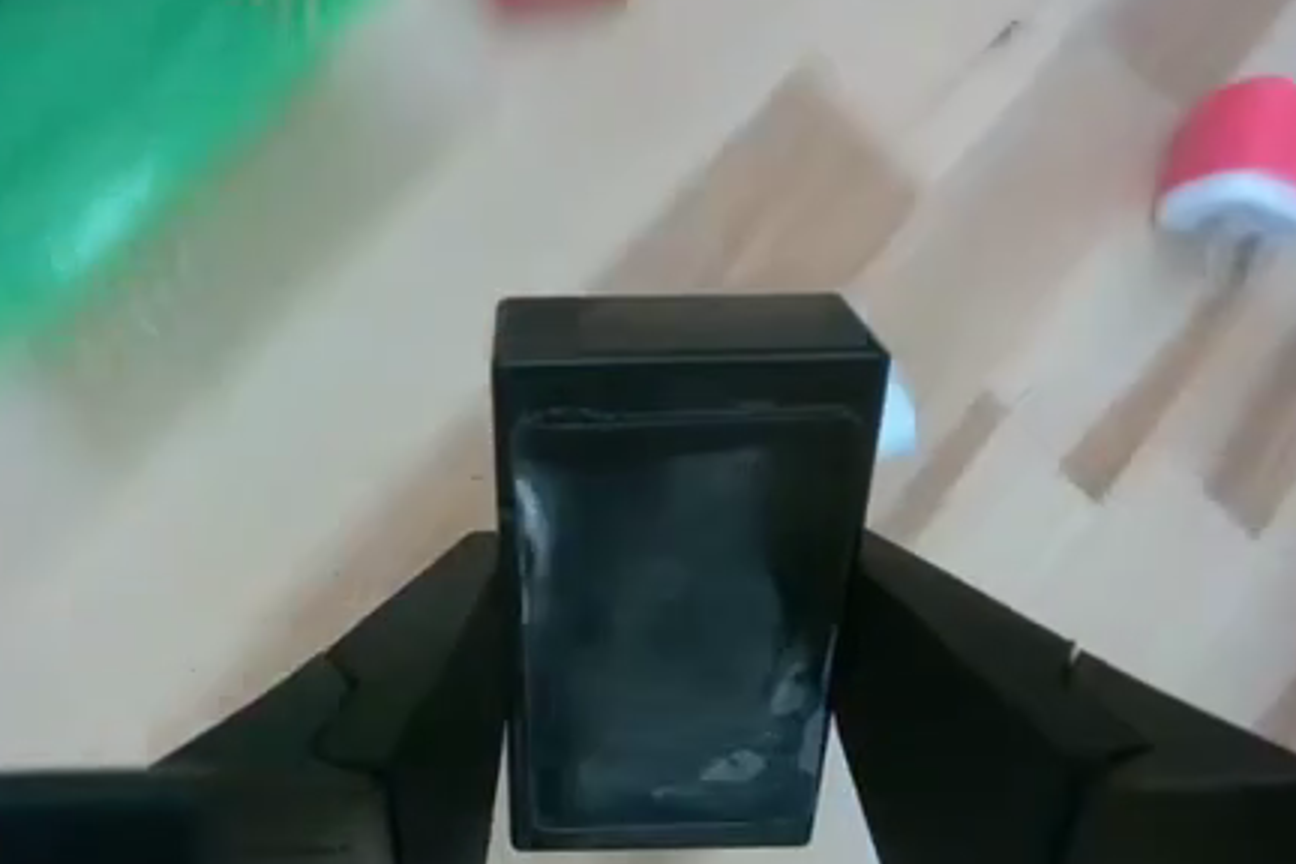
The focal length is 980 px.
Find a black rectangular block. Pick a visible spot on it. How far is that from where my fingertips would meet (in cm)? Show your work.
Where the fingertips would meet: pixel (676, 574), depth ≈ 11.0 cm
Black rectangular block: pixel (676, 562), depth ≈ 8.8 cm
Ahead = object depth − fingertip depth = 8.8 − 11.0 = -2.2 cm
Right of the fingertips ≈ -0.2 cm
Down from the fingertips ≈ -0.5 cm
Total distance = √(ahead² + right² + down²) = √((-2.2)² + (-0.2)² + (-0.5)²) = 2.3 cm
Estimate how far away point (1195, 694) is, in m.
0.270
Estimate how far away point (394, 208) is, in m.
0.226
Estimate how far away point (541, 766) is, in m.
0.096
